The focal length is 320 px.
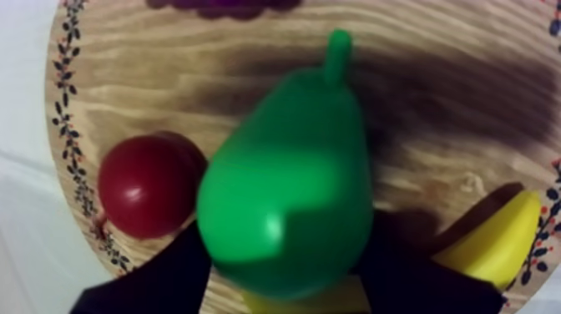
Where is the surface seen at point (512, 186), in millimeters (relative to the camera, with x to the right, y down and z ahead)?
(109, 13, 122)

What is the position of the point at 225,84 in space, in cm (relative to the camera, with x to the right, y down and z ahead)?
(-2.7, -3.7, 15.4)

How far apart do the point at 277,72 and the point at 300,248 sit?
0.084 metres

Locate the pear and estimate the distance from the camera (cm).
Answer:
[284,193], 9.3 cm

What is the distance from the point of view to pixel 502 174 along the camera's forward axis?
12.3cm

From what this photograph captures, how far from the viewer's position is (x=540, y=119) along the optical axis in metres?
0.110

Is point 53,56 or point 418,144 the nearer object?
point 418,144

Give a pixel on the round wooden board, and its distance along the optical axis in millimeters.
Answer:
[467,101], 122 millimeters

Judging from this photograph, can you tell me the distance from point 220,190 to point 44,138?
21.0 centimetres

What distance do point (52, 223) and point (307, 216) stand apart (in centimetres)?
27.2

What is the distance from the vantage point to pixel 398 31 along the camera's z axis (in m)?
0.125

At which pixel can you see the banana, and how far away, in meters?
(497,242), 0.105 meters

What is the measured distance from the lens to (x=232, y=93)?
0.154 meters

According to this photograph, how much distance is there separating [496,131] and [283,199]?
10.2 cm

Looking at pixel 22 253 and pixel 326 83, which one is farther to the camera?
pixel 22 253

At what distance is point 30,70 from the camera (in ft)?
0.656

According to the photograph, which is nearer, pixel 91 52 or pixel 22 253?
pixel 91 52

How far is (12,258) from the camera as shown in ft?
1.009

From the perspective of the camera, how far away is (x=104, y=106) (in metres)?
0.176

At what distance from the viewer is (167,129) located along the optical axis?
17.0 centimetres

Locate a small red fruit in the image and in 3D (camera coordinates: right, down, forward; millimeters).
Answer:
(143, 187), at (-64, 13, 141)
